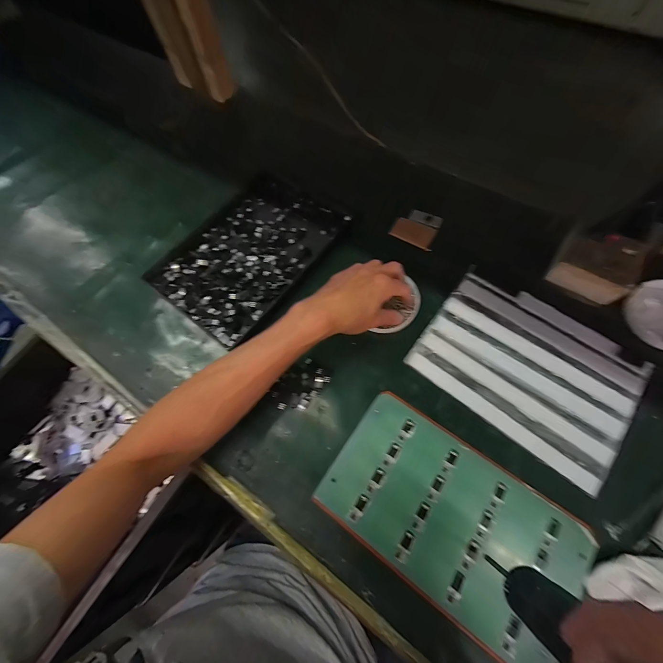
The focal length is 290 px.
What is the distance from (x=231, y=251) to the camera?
477 mm

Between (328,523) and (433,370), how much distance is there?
220mm

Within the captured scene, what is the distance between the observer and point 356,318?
326mm

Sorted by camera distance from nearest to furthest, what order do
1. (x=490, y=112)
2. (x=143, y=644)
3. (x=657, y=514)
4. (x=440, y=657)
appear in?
(x=143, y=644)
(x=440, y=657)
(x=657, y=514)
(x=490, y=112)

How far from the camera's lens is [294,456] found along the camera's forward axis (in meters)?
0.359

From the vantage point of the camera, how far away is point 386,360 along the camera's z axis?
393mm

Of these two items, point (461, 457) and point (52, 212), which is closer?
point (461, 457)

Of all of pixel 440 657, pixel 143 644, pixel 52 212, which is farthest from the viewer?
pixel 52 212

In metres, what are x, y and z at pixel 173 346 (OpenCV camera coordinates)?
(-0.229, 0.022, 0.423)

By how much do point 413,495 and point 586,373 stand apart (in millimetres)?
281

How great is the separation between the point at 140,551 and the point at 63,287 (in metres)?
0.452

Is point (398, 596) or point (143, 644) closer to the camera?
point (143, 644)

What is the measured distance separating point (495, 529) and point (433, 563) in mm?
71

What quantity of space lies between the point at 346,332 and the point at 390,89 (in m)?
0.565

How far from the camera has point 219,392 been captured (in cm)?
30.8

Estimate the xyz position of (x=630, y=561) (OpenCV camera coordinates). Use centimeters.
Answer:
(30.1, 23.1, 29.4)

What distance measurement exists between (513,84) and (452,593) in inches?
98.40

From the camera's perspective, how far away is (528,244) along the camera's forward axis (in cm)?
62.5

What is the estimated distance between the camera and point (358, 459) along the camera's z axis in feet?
1.081

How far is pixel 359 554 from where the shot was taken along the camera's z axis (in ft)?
1.023

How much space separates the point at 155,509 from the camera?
0.435 metres

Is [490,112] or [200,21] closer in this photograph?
[200,21]

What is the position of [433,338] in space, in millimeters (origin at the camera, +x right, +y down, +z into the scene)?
(141, 10, 402)
